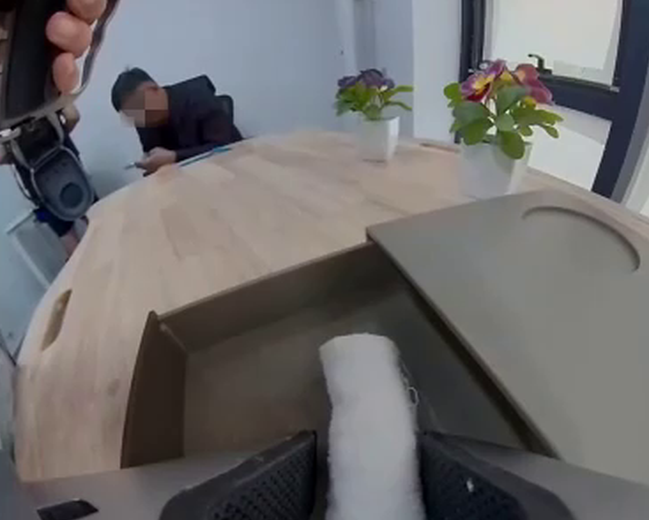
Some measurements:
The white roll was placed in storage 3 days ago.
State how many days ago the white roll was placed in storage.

The white roll was placed in storage 3 days ago.

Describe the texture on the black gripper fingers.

A fine raised grid texture.

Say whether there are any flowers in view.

Yes, there are.

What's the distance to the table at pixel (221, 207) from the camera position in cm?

About 37.3 cm

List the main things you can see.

A wooden table, two potted flowering plants, an open grey box with a lid, a fuzzy white roll, black gripper fingers, a seated person and a window.

